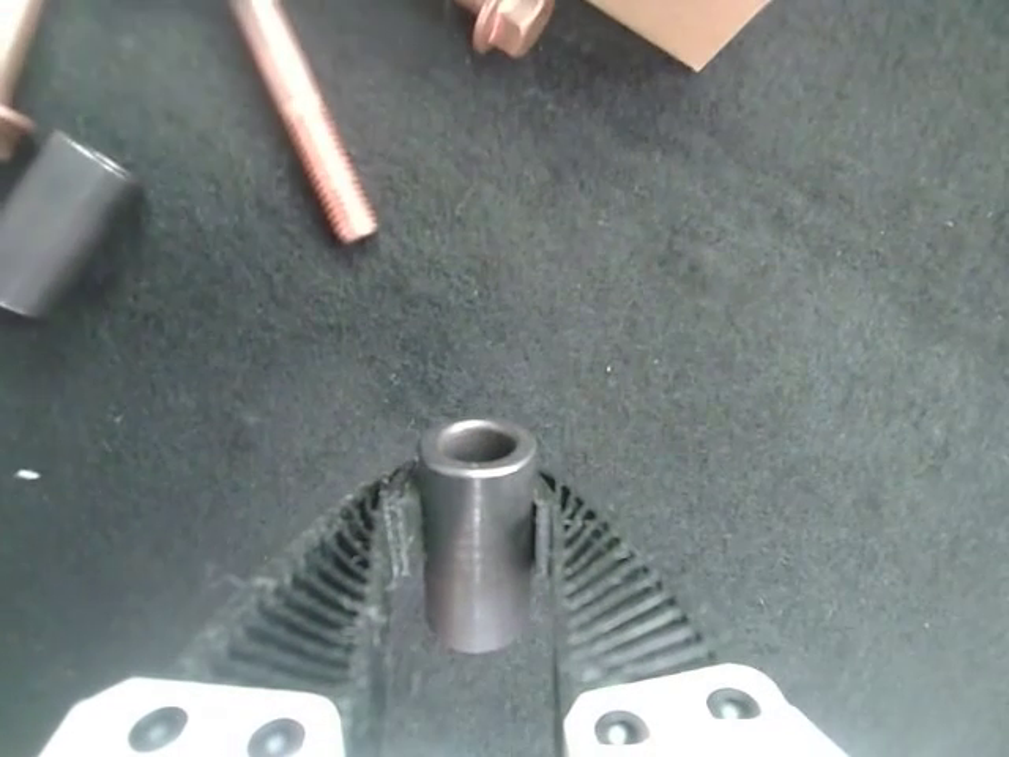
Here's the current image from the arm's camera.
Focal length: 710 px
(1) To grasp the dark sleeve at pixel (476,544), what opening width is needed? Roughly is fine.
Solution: 18 mm
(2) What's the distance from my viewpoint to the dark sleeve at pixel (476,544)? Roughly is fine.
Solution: 113 mm
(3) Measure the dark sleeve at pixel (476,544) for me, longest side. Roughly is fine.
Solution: 39 mm
